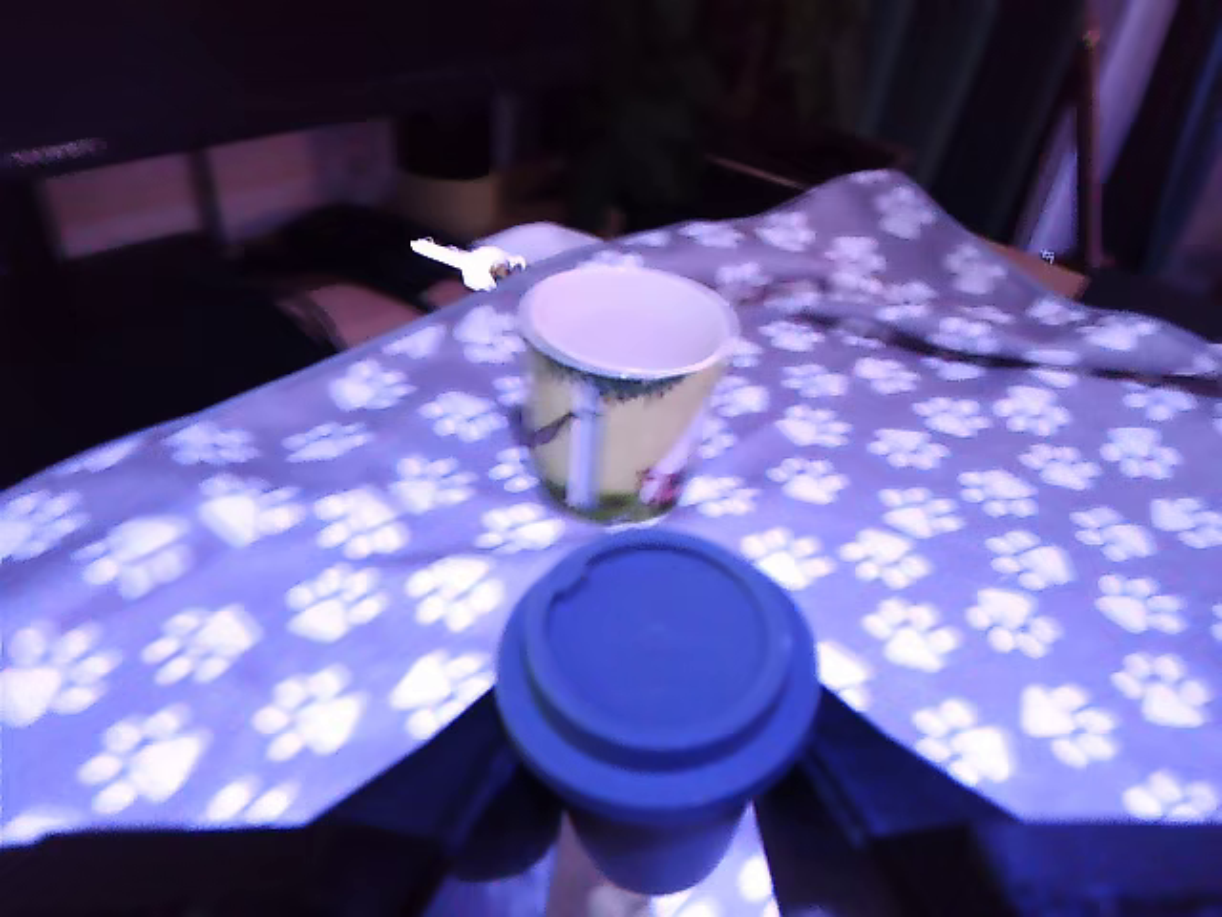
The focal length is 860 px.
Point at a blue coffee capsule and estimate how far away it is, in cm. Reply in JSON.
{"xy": [657, 669], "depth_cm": 9.4}
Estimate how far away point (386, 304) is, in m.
0.48
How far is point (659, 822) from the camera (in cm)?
8.6
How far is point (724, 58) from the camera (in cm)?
54.5
